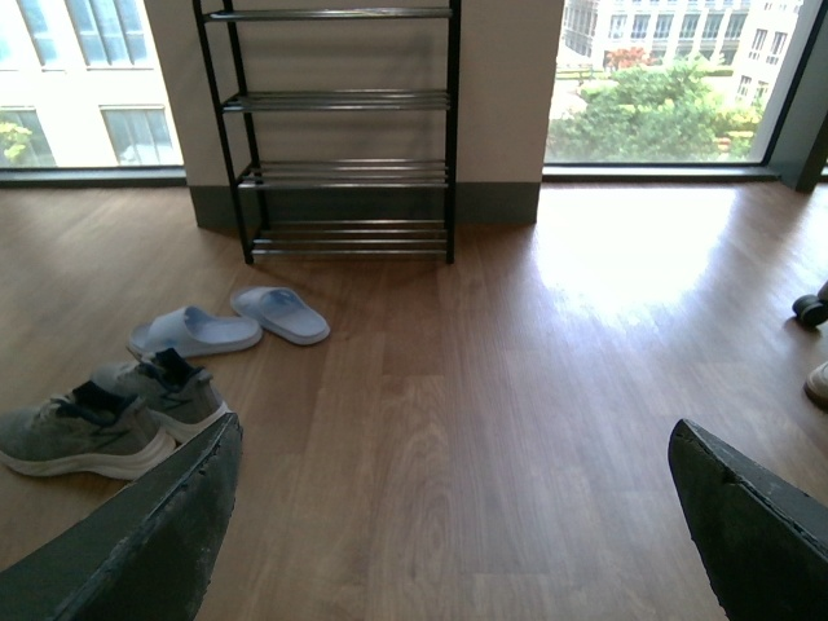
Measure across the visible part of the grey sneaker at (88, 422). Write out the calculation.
True size ≈ 12.0 cm
Edge pixels: (86, 469), (90, 382)
Size in the image = √((90 − 86)² + (469 − 382)²) = 87 px
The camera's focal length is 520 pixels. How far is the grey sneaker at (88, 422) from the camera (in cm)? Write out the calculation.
Depth = focal length × true size / size in the image = 520 × 12.0 / 87 = 71.7 cm
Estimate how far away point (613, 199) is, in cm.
157.1
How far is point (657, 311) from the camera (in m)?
1.066
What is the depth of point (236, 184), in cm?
120.8
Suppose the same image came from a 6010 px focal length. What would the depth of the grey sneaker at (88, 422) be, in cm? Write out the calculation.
Depth = focal length × true size / size in the image = 6010 × 12.0 / 87 = 829.0 cm
